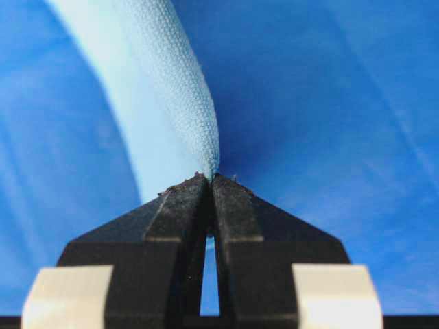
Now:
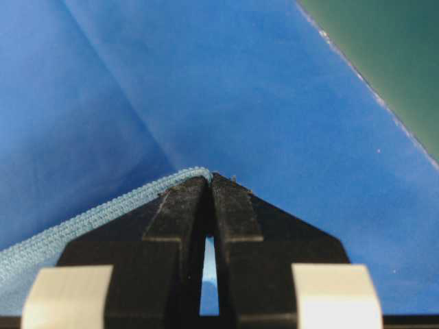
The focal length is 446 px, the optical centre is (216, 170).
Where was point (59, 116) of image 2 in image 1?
out of view
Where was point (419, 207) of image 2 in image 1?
out of view
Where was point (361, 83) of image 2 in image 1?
out of view
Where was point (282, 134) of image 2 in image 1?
out of view
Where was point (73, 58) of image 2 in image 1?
out of view
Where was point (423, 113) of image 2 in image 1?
out of view
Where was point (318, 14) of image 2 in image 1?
out of view
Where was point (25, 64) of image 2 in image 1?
out of view
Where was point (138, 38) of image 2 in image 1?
out of view
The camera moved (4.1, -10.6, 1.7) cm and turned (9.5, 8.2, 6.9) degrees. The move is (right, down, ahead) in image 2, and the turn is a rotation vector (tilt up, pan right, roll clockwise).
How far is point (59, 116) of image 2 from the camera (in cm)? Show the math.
In image 1: out of view, so can't triangulate
Estimated depth ≈ 35.6 cm
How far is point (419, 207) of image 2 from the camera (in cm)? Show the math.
In image 1: out of view, so can't triangulate
Estimated depth ≈ 33.9 cm
